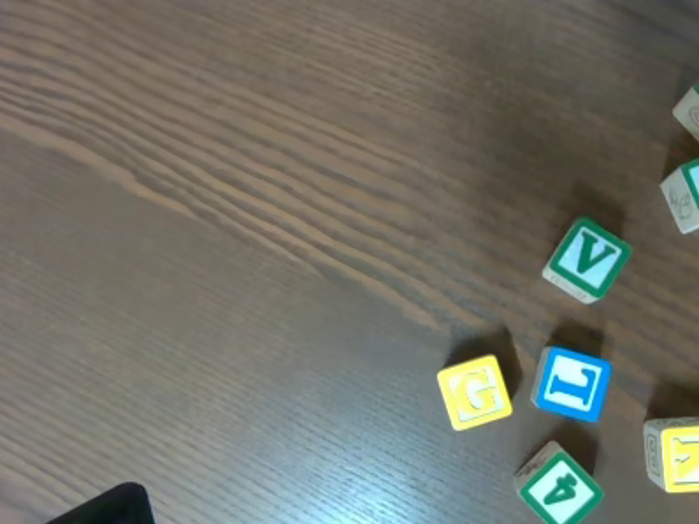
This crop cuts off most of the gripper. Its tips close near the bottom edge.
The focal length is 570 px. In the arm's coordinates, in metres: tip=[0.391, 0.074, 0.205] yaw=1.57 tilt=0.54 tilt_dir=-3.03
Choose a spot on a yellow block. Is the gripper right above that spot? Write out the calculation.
Yellow block: at (471, 380)
Spot straight below the gripper: (445, 416)
Offset right in the image ≈ 0.012 m
Offset up in the image ≈ 0.017 m
Image right, in the arm's axes = (cos(yaw), sin(yaw)) = (cos(1.57), sin(1.57)) = (0.001, 1.000)
Image up, in the arm's axes = (-sin(yaw), cos(yaw)) = (-1.000, 0.001)
Move = offset right · image right + offset up · image up = 0.012 · (0.001, 1.000) + 0.017 · (-1.000, 0.001) = (-0.017, 0.012) m
New position = tip + move = (0.391, 0.074) + (-0.017, 0.012) = (0.374, 0.086) m
Length of the move = √((-0.017)² + 0.012²) = 0.021 m
Lined up (within 0.02 m)? 0.021 ≥ 0.02, so no
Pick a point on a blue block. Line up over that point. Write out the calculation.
Blue block: at (571, 380)
Spot straight below the gripper: (445, 416)
Offset right in the image ≈ 0.060 m
Offset up in the image ≈ 0.017 m
Image right, in the arm's axes = (cos(yaw), sin(yaw)) = (cos(1.57), sin(1.57)) = (0.001, 1.000)
Image up, in the arm's axes = (-sin(yaw), cos(yaw)) = (-1.000, 0.001)
Move = offset right · image right + offset up · image up = 0.060 · (0.001, 1.000) + 0.017 · (-1.000, 0.001) = (-0.017, 0.060) m
New position = tip + move = (0.391, 0.074) + (-0.017, 0.060) = (0.374, 0.134) m
Length of the move = √((-0.017)² + 0.060²) = 0.062 m
Lined up before the move (within 0.02 m)? 0.062 ≥ 0.02, so no
